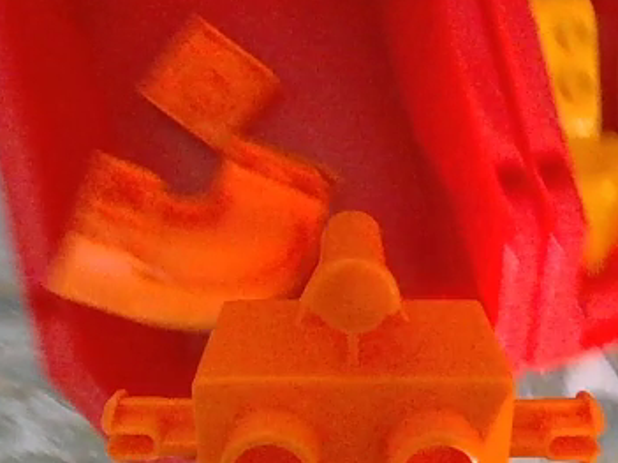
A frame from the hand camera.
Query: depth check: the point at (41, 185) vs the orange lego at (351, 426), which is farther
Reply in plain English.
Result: That would be the point at (41, 185).
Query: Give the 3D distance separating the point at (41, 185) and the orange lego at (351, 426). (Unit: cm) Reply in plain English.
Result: Approximately 11.7 cm.
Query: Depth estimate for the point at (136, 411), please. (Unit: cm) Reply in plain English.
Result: The depth is 8.4 cm.
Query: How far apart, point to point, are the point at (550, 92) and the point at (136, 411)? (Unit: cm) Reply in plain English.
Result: About 12.3 cm.
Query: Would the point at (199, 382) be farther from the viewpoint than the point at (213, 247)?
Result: No.
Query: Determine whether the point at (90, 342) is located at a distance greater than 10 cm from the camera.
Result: Yes.
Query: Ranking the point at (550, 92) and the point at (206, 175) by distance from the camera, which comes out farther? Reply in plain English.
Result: I'd go with the point at (206, 175).
